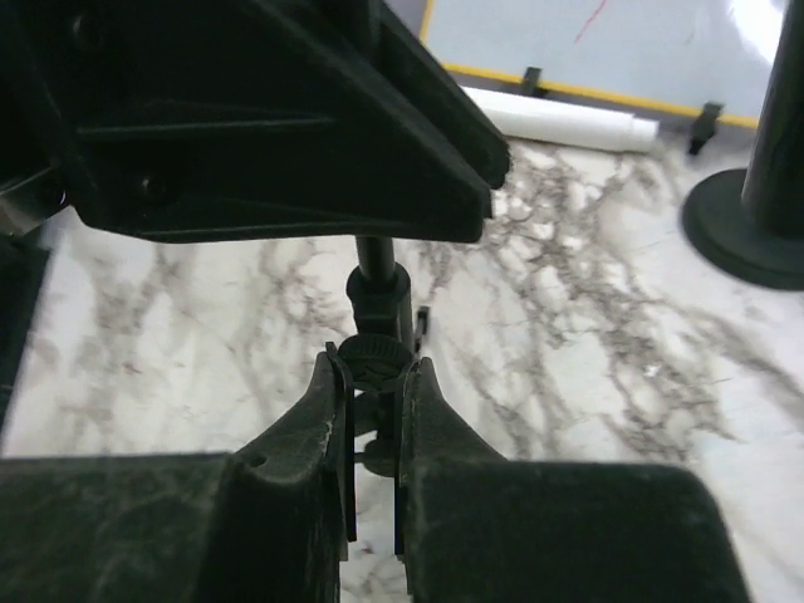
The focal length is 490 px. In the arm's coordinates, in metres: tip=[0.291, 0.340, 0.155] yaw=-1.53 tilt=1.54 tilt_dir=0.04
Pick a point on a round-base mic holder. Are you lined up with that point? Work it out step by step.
Round-base mic holder: at (719, 226)
Spot straight below the gripper: (386, 369)
Error right in the picture ≈ 0.220 m
Error up in the picture ≈ 0.177 m
Picture right, in the arm's axes = (cos(yaw), sin(yaw)) = (cos(-1.53), sin(-1.53)) = (0.041, -0.999)
Picture up, in the arm's axes = (-sin(yaw), cos(yaw)) = (0.999, 0.041)
Move = error right × picture right + error up × picture up = 0.220 × (0.041, -0.999) + 0.177 × (0.999, 0.041) = (0.186, -0.213) m
Target = tip + move = (0.291, 0.340) + (0.186, -0.213) = (0.477, 0.127) m
Length of the move = √(0.186² + (-0.213)²) = 0.283 m
Lined up (within 0.02 m)? 0.283 ≥ 0.02, so no
